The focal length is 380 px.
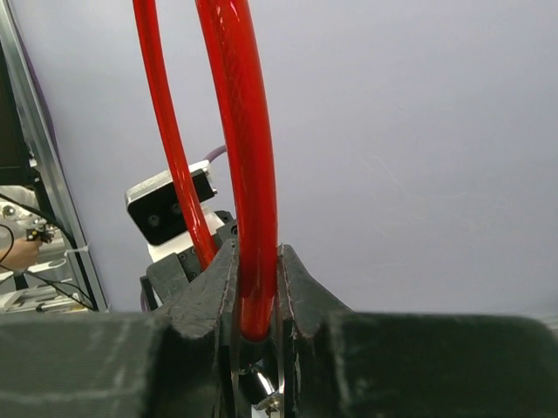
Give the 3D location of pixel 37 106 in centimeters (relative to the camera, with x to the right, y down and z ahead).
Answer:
(-37.3, -15.8, 56.6)

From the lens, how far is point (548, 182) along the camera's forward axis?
76.9cm

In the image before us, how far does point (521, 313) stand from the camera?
0.866 meters

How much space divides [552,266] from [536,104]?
0.365 m

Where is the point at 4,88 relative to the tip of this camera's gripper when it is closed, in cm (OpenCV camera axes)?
(-32.2, -16.3, 29.0)

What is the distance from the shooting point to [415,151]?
70.8cm

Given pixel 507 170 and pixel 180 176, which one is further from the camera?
pixel 507 170

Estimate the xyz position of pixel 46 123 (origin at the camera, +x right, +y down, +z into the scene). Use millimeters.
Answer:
(-369, -136, 583)

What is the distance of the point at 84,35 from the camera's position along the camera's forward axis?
56.3cm

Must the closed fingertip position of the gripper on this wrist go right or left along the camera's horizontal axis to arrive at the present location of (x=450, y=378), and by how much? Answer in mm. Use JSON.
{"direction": "right", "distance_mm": 22}

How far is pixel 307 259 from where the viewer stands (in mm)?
746

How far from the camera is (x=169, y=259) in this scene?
0.776 feet

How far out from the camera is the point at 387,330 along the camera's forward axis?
3.4 cm

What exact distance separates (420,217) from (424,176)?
0.273ft

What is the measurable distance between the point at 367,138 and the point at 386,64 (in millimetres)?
128

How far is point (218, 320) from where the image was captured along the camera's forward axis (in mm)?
74

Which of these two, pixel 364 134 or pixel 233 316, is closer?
pixel 233 316

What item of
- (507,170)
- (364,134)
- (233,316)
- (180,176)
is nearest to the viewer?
(233,316)

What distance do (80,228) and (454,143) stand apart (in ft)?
2.288

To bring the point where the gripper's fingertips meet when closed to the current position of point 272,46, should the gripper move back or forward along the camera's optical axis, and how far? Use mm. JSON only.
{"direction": "forward", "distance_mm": 465}

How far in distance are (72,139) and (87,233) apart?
16.6 cm

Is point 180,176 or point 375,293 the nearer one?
point 180,176

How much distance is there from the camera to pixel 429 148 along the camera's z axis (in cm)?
71.0

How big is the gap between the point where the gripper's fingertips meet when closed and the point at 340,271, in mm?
638

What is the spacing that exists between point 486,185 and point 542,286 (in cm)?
29.9

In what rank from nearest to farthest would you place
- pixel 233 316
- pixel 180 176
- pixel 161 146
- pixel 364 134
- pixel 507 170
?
1. pixel 233 316
2. pixel 180 176
3. pixel 161 146
4. pixel 364 134
5. pixel 507 170

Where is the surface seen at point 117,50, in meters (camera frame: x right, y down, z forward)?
(-0.252, -0.246, 0.577)
